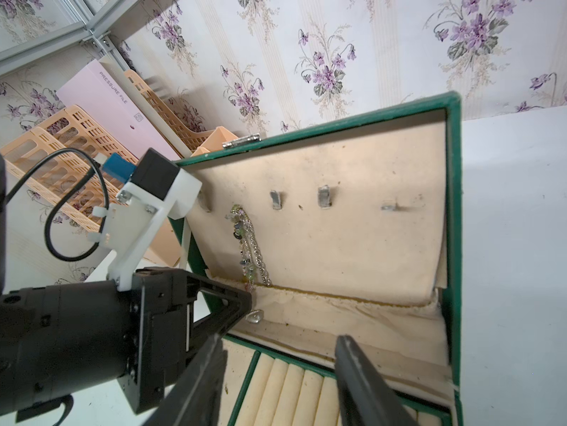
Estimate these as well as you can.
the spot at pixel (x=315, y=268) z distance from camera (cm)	19.7
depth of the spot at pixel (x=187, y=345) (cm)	13.5
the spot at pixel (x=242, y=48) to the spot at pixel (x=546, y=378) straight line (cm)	61.6
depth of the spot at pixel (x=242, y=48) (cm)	50.5
